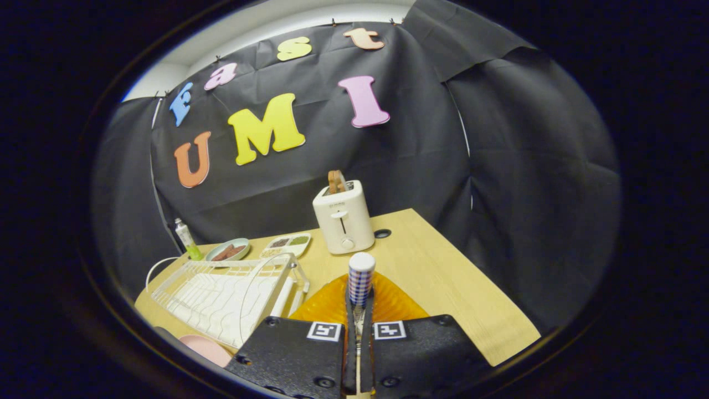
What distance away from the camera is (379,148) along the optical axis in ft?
2.279

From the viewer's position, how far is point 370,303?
88 mm

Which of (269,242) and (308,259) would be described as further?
(269,242)

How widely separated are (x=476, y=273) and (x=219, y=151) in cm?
104.8

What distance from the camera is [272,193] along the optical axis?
0.699m

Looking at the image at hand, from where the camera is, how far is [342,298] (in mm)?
96

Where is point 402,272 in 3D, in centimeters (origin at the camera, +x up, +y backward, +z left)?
(-15.0, -30.9, -8.1)

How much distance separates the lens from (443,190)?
0.741 meters

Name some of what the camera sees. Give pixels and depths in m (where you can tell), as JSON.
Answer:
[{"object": "pink plate", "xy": [206, 348]}, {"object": "white toaster", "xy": [343, 219], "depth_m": 0.394}, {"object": "white wire dish rack", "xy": [227, 296]}, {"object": "green tube", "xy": [187, 239]}, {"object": "orange ribbed basket", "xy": [330, 303], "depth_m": 0.090}, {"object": "wooden table", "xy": [442, 277], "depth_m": 0.263}]

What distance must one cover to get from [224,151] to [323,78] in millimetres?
600

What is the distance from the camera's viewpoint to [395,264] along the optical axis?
34.2 cm

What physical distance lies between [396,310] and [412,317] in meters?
0.011

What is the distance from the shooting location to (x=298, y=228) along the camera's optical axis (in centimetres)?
74.3

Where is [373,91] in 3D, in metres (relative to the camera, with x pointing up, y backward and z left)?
(0.563, -0.625, -0.061)

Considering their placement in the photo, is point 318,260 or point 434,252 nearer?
point 434,252

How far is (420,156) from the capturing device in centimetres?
70.8

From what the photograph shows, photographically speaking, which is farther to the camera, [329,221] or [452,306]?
[329,221]

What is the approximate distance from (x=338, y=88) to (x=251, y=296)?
88.7cm
